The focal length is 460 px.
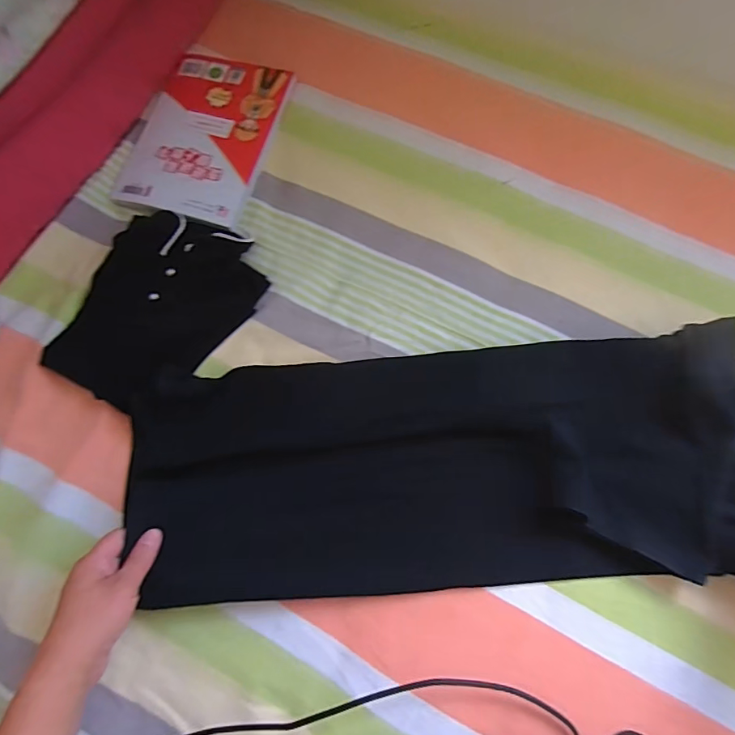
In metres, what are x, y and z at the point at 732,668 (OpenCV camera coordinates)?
(0.346, 0.286, 0.434)

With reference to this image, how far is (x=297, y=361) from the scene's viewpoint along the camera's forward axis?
0.521 metres

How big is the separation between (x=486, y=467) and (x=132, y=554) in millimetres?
382

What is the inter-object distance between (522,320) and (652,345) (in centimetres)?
13.2

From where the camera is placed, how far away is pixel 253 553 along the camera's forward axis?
0.467m

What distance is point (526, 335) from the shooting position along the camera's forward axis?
52.0 centimetres

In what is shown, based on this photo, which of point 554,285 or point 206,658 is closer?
point 206,658

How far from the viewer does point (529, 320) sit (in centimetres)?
52.3

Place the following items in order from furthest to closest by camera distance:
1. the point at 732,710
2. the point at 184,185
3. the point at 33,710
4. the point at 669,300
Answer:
the point at 184,185 > the point at 669,300 > the point at 732,710 > the point at 33,710

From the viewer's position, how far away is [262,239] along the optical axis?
558 millimetres

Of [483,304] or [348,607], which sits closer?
[348,607]

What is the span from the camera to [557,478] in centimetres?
46.1

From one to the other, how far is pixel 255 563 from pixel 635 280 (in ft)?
1.722

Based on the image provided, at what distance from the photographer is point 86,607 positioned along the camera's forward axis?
1.229 feet

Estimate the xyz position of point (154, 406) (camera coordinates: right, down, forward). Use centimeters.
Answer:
(-22.9, 4.2, 49.1)

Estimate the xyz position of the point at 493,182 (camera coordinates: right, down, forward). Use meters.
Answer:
(0.151, -0.222, 0.549)

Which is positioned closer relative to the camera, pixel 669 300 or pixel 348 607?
pixel 348 607

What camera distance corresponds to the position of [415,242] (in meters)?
0.549

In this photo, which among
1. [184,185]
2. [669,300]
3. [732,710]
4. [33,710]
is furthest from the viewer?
[184,185]

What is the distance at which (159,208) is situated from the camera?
21.98 inches

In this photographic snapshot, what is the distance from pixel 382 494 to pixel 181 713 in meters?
0.282

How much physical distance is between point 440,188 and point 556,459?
338 mm

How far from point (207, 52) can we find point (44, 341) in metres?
0.450
